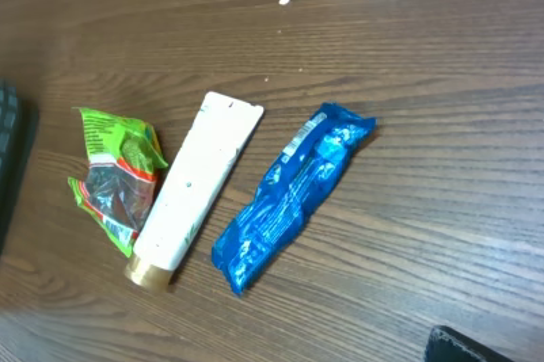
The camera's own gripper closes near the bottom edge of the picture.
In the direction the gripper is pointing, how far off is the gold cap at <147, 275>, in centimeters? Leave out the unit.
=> 29.1
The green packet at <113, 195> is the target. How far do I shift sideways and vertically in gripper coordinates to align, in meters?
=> left: 0.109 and down: 0.142
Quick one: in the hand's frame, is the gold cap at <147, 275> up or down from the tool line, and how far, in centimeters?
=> down: 19.2
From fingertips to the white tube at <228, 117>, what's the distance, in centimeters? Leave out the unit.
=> 37.6
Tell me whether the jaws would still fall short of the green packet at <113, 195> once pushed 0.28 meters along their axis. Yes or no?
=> yes
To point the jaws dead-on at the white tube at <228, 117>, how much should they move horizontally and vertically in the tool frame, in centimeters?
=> right: 1.9 and down: 5.1
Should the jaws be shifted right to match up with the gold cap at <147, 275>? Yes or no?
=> no
